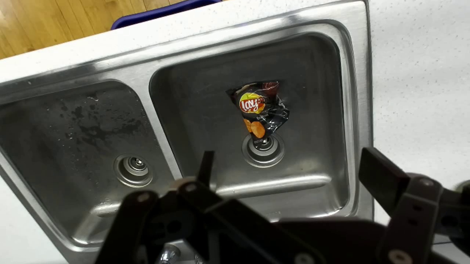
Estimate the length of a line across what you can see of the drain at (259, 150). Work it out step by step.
Actual size ~ 11.3 cm
Edges: (242, 151), (284, 150)
Size in the image = sqrt((284 - 242)**2 + (151 - 150)**2) = 42 px
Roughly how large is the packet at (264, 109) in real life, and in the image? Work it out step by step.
Actual size ~ 12.4 cm
Edges: (250, 83), (275, 130)
Size in the image = sqrt((275 - 250)**2 + (130 - 83)**2) = 53 px
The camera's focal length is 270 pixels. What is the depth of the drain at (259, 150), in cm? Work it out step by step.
Depth = focal length * actual size / size in the image = 270 * 11.3 / 42 = 72.6 cm
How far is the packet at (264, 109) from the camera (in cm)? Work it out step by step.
Depth = focal length * actual size / size in the image = 270 * 12.4 / 53 = 63.2 cm
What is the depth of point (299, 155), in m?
0.704
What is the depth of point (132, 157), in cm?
75.6
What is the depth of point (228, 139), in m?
0.699
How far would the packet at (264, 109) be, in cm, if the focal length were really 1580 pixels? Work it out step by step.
Depth = focal length * actual size / size in the image = 1580 * 12.4 / 53 = 369.7 cm
